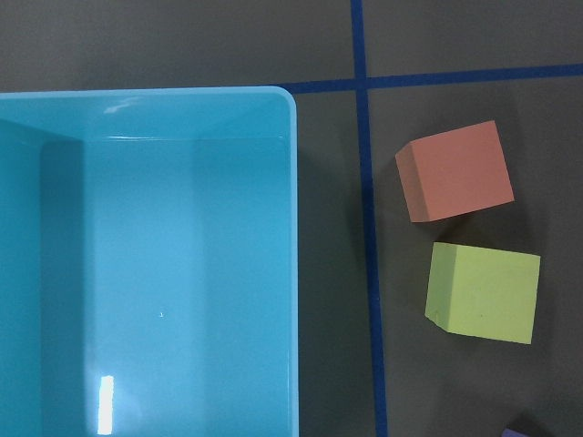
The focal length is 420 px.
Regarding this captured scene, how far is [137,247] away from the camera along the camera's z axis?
14.45 inches

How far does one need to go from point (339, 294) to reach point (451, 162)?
0.465ft

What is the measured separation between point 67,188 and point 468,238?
34.9cm

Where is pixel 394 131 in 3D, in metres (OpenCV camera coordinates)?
(0.089, -0.076, 0.364)

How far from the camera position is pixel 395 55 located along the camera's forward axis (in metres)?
0.364

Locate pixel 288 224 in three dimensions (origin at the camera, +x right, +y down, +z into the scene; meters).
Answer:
(-0.003, 0.004, 0.365)

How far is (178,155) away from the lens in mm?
367

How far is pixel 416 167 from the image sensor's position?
310 millimetres

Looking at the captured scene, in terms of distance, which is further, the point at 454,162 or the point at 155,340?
the point at 155,340

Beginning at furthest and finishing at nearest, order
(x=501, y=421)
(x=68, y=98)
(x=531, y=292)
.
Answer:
(x=501, y=421) → (x=531, y=292) → (x=68, y=98)

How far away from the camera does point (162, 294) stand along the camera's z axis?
0.366m

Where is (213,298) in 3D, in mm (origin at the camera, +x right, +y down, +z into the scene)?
(-67, 67, 365)

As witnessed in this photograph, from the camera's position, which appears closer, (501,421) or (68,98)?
(68,98)

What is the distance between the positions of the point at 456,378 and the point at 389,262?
0.114m

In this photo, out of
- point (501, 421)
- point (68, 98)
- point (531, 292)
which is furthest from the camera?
point (501, 421)

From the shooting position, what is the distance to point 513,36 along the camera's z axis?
1.182 feet

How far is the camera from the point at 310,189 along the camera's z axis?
366mm

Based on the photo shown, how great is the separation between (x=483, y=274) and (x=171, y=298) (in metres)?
0.251

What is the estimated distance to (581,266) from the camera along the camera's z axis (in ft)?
1.168

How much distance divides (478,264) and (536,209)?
99mm

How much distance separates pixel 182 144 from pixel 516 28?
303 mm

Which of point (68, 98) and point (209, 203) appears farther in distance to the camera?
point (209, 203)

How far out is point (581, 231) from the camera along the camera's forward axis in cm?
35.6
